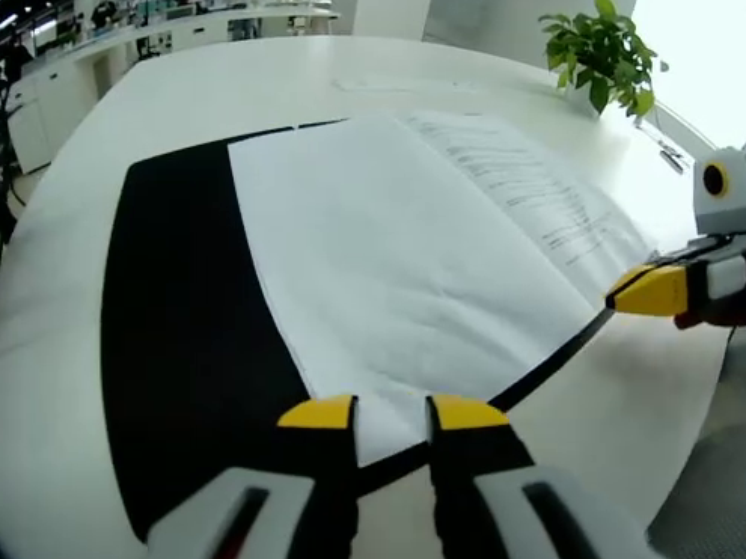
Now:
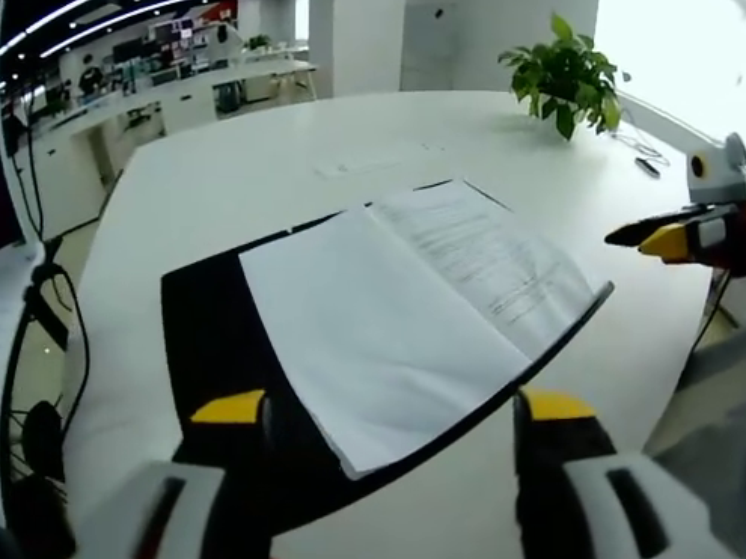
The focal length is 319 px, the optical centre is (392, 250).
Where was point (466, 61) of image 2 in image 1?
[492, 34]
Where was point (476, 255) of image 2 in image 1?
[522, 183]
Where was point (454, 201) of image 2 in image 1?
[490, 130]
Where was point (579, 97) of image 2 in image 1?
[618, 72]
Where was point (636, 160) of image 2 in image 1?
[661, 152]
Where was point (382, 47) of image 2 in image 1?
[407, 8]
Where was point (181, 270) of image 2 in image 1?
[155, 158]
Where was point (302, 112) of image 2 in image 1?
[318, 41]
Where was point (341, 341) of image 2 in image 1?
[349, 249]
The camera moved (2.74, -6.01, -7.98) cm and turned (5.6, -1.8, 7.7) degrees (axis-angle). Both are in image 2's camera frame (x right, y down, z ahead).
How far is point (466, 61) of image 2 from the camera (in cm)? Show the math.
In image 1: (492, 34)
Lens distortion: too large to triangulate
Estimated depth ~ 270.8 cm
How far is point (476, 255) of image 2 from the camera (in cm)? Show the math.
In image 1: (522, 183)
Lens distortion: too large to triangulate
Estimated depth ~ 36.9 cm
